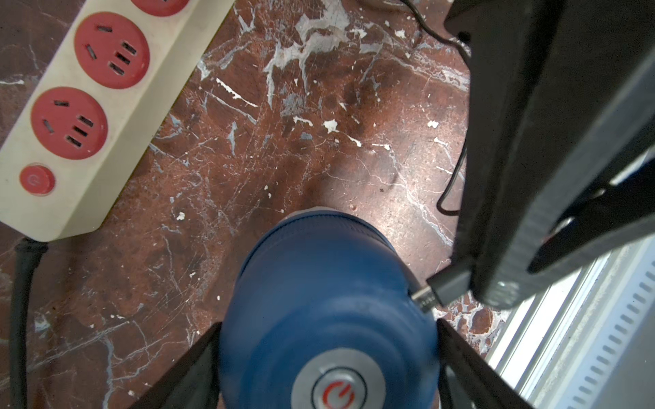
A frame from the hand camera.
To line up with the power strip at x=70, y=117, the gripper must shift left.
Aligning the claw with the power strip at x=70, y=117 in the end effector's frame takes 14.1 centimeters to the left and 7.1 centimeters up.
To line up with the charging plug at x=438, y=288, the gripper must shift right.
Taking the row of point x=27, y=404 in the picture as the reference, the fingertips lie above it.
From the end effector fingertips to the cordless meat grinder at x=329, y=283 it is 3.6 centimeters.
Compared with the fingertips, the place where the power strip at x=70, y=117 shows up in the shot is higher.
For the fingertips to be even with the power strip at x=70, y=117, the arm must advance 7.1 centimeters.
